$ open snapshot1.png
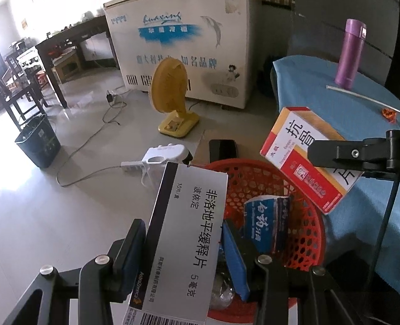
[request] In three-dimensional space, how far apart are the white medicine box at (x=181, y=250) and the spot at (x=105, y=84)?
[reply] Just about 2.22 meters.
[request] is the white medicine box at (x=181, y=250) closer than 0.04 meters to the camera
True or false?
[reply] False
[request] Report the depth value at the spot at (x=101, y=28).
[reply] I'd estimate 1.59 meters.
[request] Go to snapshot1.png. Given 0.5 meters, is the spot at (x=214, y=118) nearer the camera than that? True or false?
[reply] False
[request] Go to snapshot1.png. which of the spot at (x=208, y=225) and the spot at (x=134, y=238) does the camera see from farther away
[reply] The spot at (x=208, y=225) is further away.
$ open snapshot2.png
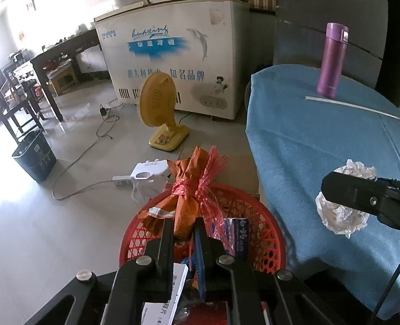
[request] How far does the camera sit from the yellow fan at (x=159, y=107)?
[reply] About 1.05 meters from the camera.
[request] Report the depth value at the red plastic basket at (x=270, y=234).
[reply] Around 0.26 meters.
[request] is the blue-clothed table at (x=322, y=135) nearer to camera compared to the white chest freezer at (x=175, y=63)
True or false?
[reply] True
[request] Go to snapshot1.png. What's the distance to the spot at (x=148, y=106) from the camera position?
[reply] Roughly 1.42 meters from the viewpoint.
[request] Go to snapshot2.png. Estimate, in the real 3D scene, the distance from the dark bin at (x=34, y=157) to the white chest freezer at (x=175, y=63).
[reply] Roughly 1.14 meters.
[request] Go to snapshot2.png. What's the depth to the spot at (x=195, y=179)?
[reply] Maybe 0.13 meters.
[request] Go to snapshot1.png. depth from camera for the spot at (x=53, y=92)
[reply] Its depth is about 1.96 meters.
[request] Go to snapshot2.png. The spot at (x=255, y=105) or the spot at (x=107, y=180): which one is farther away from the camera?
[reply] It would be the spot at (x=107, y=180).
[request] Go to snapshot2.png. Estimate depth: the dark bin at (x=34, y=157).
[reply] The dark bin at (x=34, y=157) sits about 0.94 meters away.
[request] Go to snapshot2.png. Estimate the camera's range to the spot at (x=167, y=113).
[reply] Around 1.13 meters.
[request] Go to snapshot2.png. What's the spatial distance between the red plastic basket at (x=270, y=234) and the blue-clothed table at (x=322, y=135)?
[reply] Approximately 0.22 meters.
